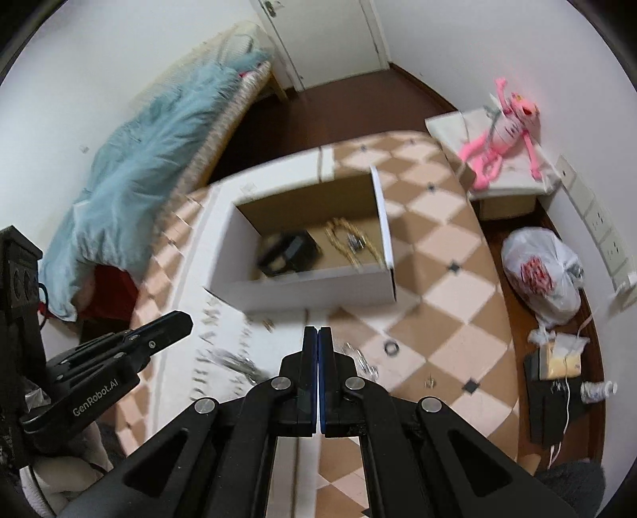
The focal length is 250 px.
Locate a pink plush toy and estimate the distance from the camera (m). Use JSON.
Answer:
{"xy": [505, 131], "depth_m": 0.487}

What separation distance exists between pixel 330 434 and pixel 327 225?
26.3 cm

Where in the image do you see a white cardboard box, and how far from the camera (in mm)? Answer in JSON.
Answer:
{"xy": [314, 289], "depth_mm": 216}

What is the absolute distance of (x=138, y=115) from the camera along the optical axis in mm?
1342

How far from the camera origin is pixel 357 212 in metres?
0.289

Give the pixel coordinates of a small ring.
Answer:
[392, 347]

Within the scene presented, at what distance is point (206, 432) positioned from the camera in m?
0.054

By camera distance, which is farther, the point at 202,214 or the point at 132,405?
the point at 202,214

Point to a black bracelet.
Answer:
(286, 250)

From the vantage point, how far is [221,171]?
57.36 inches

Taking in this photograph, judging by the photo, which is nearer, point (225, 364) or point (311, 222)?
point (225, 364)

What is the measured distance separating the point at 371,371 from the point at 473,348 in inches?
3.88

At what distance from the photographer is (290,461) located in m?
0.184

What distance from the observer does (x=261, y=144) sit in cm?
147.3

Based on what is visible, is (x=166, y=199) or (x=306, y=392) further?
(x=166, y=199)

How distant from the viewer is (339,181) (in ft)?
0.825

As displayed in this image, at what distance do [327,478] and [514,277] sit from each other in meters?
0.629

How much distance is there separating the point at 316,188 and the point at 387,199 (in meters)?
0.100

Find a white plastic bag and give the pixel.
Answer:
(542, 275)

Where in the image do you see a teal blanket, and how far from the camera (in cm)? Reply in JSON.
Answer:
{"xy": [139, 159], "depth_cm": 49.1}

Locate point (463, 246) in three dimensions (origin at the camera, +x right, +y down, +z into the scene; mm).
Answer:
(160, -27, 232)

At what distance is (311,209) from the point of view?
0.955 ft

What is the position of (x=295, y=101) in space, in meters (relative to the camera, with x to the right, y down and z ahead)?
(-0.181, -1.470, 1.764)
